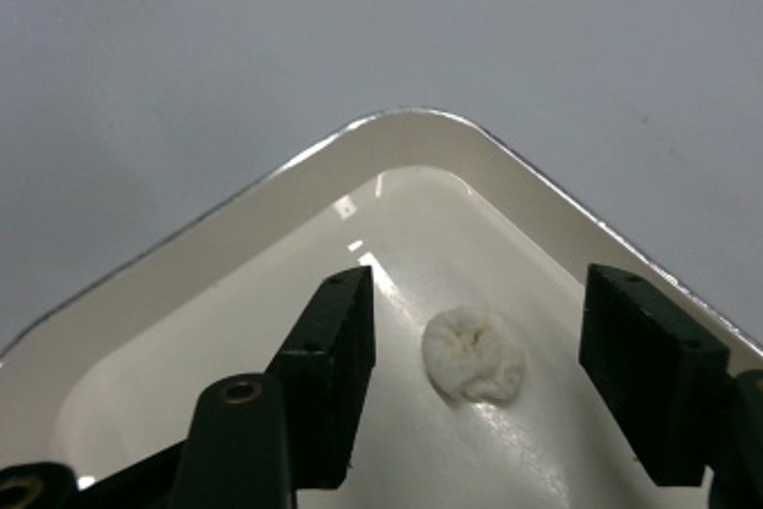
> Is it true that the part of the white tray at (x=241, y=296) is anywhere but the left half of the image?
No
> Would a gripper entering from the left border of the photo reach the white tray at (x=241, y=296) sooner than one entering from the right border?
Yes
